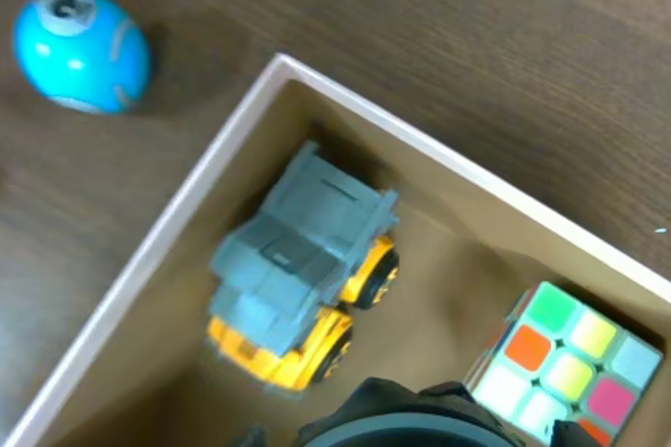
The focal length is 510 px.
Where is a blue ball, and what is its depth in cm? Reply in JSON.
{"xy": [81, 51], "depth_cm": 24.9}
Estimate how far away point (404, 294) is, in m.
0.272
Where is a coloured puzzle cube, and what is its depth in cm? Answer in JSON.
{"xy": [569, 367], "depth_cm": 20.4}
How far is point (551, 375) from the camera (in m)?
0.204
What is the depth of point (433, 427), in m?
0.084
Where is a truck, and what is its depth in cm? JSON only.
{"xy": [307, 261], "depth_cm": 20.4}
